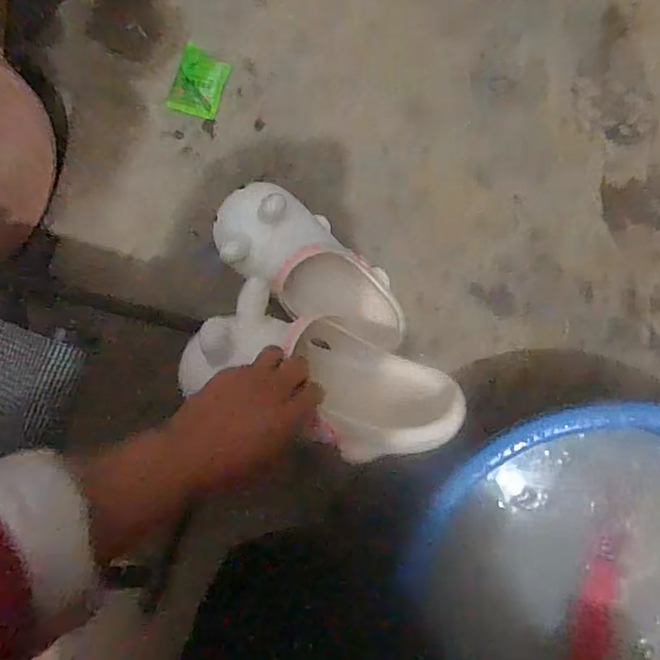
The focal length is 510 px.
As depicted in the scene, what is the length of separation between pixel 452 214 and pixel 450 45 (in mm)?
173

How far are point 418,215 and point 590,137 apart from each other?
18.7cm

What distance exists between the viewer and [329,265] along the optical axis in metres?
0.514

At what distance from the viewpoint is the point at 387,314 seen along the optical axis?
1.722 feet

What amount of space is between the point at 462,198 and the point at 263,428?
0.332m

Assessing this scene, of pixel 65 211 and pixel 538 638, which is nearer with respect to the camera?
pixel 538 638

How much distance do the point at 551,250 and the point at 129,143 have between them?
48.0 centimetres

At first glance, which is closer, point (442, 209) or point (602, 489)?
point (602, 489)

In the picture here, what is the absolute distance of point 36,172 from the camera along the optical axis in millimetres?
536

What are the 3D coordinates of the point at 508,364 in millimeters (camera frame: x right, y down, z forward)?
(177, 33, 511)

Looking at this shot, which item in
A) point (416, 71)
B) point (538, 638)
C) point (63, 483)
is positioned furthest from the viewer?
point (416, 71)

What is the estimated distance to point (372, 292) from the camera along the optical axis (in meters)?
0.523

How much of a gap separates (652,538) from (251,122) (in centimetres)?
57.7

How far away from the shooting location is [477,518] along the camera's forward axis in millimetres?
481

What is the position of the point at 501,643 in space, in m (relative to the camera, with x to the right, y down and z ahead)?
(0.154, 0.280, 0.472)

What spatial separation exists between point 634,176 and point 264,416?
0.442m

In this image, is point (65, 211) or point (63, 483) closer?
point (63, 483)

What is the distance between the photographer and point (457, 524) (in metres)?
0.477

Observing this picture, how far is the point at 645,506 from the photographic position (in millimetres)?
480

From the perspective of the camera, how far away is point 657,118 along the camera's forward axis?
1.660 ft

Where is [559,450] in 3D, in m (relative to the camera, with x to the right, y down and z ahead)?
(0.217, 0.112, 0.487)

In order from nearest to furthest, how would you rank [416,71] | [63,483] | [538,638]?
[63,483], [538,638], [416,71]

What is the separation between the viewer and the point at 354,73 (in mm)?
546
